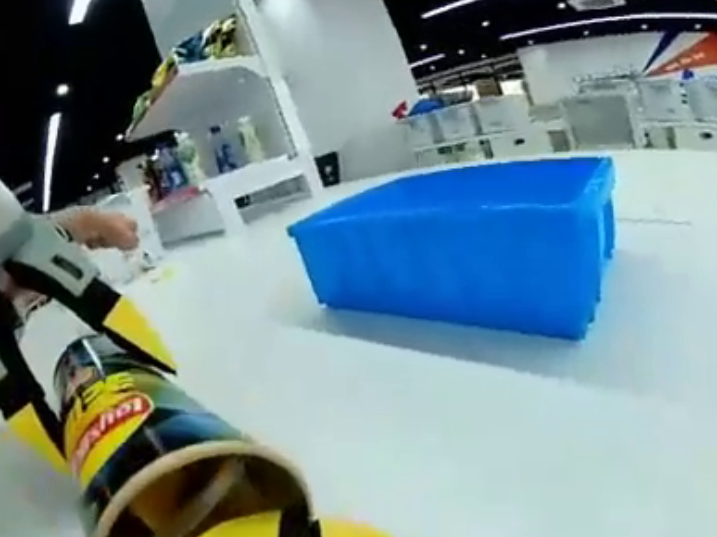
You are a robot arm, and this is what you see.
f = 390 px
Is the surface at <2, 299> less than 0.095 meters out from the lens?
No.
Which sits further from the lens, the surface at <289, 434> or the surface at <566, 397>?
The surface at <289, 434>.
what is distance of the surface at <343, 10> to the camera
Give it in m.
Approximately 2.874 meters.
